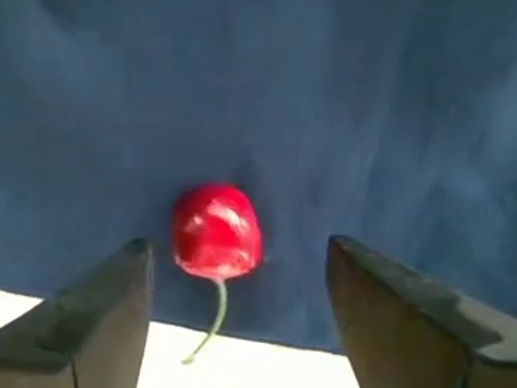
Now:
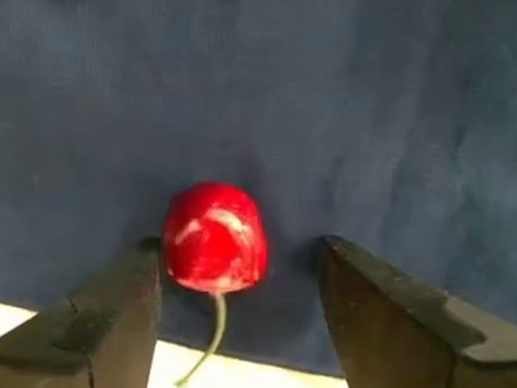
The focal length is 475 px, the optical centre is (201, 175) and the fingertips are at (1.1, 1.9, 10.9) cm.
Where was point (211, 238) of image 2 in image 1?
[213, 231]
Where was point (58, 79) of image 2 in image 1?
[69, 89]
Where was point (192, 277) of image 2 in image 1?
[196, 266]
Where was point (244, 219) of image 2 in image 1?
[241, 214]
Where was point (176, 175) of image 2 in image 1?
[178, 176]
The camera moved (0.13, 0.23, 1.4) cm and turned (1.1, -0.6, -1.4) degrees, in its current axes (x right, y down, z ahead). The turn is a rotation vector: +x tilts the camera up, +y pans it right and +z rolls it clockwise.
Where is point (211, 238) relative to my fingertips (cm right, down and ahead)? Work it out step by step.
Match in image 1: (213, 231)
Lens distortion: small
Corrected for the turn = (213, 231) rotated by (-1.1, 0.6, 1.4) degrees = (217, 241)
Disparity in x = 217 - 211 = 6 px, too small to triangulate
Depth ~ 9.8 cm
Right of the camera = (x - centre x) * depth / focal length = (211 - 201) * 9.8 / 475 = 0.2 cm
Down from the camera = (y - centre y) * depth / focal length = (238 - 175) * 9.8 / 475 = 1.3 cm
Offset = (right, down, depth) - fingertips = (0.2, 1.3, 9.8) - (1.1, 1.9, 10.9) = (-0.9, -0.6, -1.1) cm
Between the fingers? yes
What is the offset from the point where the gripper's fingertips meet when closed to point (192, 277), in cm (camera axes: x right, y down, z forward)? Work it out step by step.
Match in image 1: (196, 266)
Lens distortion: small
Corrected for the turn = (196, 266) rotated by (-1.1, 0.6, 1.4) degrees = (199, 275)
Disparity in x = 199 - 192 = 7 px, too small to triangulate
Depth ~ 10.0 cm
Right of the camera = (x - centre x) * depth / focal length = (192 - 201) * 10.0 / 475 = -0.2 cm
Down from the camera = (y - centre y) * depth / focal length = (277 - 175) * 10.0 / 475 = 2.1 cm
Offset = (right, down, depth) - fingertips = (-0.2, 2.1, 10.0) - (1.1, 1.9, 10.9) = (-1.3, 0.2, -0.9) cm
Between the fingers? yes
